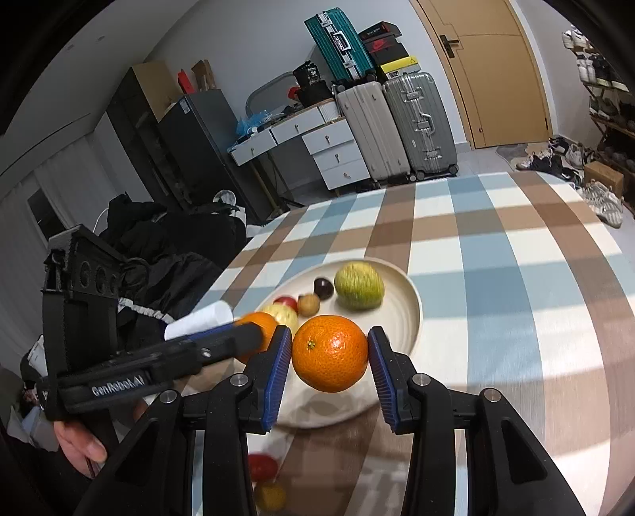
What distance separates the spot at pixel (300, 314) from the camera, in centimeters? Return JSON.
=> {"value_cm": 27.6}
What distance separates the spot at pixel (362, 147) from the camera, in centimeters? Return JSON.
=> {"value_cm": 150.2}
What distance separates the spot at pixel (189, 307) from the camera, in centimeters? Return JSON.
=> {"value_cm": 62.8}
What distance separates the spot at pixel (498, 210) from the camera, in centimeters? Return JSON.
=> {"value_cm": 27.8}
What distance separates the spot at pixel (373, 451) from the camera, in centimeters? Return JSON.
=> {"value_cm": 14.1}
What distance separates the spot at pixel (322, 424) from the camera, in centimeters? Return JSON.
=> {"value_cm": 14.9}
